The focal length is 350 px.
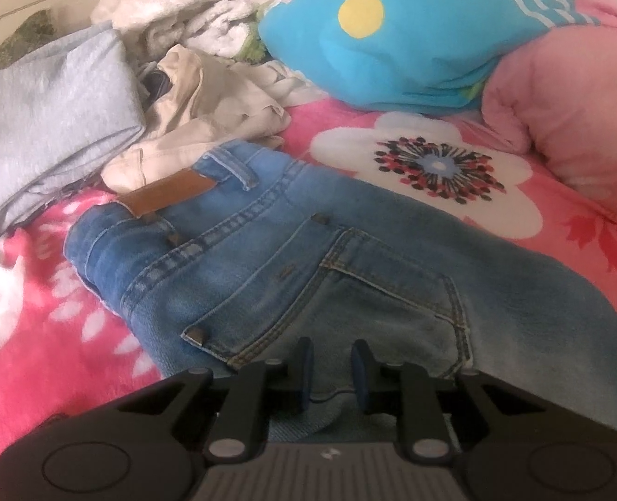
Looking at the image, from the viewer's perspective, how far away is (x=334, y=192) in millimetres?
237

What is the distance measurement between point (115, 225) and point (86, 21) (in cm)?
49.2

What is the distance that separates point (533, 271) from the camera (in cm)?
18.8

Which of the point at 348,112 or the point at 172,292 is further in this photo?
the point at 348,112

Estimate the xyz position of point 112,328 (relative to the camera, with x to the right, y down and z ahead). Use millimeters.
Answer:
(-115, 44, 175)

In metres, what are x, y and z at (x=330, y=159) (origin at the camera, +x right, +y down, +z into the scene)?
(0.021, -0.087, 0.324)

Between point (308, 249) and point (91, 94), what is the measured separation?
241 millimetres

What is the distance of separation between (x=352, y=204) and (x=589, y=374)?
18.8 centimetres

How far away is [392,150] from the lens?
1.127 ft

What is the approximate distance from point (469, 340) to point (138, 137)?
282mm

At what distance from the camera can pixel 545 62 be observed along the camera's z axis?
0.818 feet

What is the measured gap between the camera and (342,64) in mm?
363

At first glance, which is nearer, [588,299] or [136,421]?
[136,421]

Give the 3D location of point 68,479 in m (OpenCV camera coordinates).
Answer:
(-0.046, 0.041, 0.042)

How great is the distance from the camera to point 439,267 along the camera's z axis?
0.192 meters

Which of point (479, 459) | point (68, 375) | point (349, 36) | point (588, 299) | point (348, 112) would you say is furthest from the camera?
point (348, 112)

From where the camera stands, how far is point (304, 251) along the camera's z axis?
194 mm

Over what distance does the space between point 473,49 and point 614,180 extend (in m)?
0.208

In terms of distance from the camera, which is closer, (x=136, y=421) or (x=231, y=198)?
(x=136, y=421)

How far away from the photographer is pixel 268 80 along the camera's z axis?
17.46 inches

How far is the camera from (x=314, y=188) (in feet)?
0.784

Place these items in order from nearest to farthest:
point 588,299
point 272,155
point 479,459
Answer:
point 479,459, point 588,299, point 272,155

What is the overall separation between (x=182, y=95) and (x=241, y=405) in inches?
11.03
